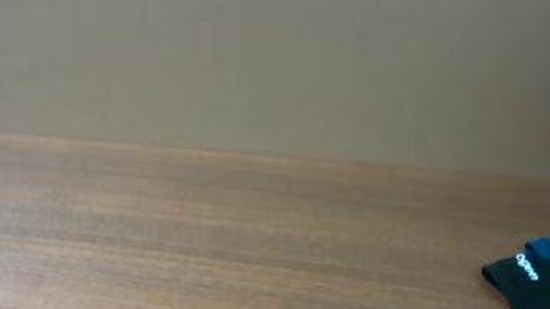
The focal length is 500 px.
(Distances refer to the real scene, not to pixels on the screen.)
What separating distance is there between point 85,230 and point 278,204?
0.641ft

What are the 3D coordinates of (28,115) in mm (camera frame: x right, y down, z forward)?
(-331, -52, 667)

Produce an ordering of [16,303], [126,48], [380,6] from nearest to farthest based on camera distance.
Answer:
[16,303] → [380,6] → [126,48]

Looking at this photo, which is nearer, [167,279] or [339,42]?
[167,279]

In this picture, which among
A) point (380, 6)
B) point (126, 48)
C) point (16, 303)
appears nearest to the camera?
point (16, 303)

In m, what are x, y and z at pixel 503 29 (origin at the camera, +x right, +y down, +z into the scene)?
(0.247, -0.135, 0.536)

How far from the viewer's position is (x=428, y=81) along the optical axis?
1.871 ft

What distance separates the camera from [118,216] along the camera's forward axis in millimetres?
501

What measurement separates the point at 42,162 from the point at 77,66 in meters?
0.128

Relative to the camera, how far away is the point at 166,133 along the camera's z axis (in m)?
0.650

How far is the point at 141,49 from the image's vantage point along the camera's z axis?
0.603 metres

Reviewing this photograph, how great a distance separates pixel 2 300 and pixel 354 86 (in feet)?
1.358

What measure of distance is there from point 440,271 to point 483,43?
264 millimetres

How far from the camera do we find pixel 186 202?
0.528m

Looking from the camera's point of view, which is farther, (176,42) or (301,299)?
(176,42)

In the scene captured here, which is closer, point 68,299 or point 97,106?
point 68,299

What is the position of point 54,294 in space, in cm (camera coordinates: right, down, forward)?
(-17.4, 11.1, 38.9)

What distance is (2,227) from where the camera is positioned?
0.475m

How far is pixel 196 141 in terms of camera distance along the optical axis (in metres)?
0.648

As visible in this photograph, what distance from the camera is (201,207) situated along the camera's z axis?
52.2cm

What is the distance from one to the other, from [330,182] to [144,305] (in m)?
0.273

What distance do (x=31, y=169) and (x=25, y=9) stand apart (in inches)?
7.58

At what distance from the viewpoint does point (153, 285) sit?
1.328 feet
